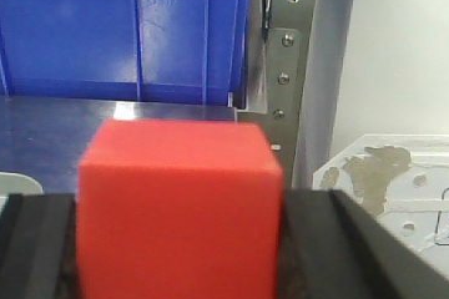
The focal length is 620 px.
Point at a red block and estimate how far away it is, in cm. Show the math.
Pixel: (178, 196)
Endpoints: (76, 230), (276, 241)
Size in the image = sqrt((276 - 76)^2 + (241 - 230)^2) = 200 px
Physical size ≈ 3.3 cm
Depth = focal length * physical size / size in the image = 620 * 3.3 / 200 = 10.2 cm
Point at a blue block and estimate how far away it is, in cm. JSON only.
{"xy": [134, 15], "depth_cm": 54.2}
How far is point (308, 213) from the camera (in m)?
0.105
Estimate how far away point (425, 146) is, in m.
0.805
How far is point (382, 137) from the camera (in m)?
0.802
